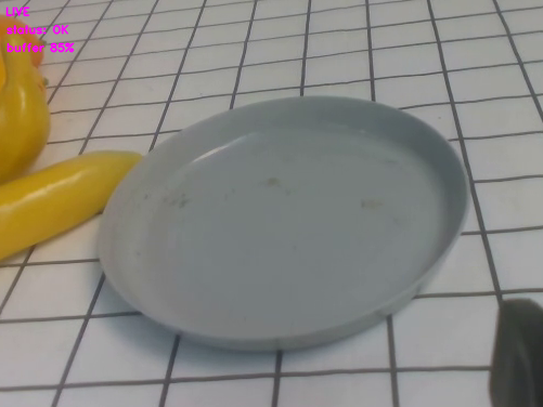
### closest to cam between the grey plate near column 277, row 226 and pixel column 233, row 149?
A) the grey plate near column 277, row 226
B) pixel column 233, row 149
A

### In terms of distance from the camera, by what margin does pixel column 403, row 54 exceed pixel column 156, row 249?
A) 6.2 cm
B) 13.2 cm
B

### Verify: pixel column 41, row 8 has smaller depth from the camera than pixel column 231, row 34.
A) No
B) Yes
A

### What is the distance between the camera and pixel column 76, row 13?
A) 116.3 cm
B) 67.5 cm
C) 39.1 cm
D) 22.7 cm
B

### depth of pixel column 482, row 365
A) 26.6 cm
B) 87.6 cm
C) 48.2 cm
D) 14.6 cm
A

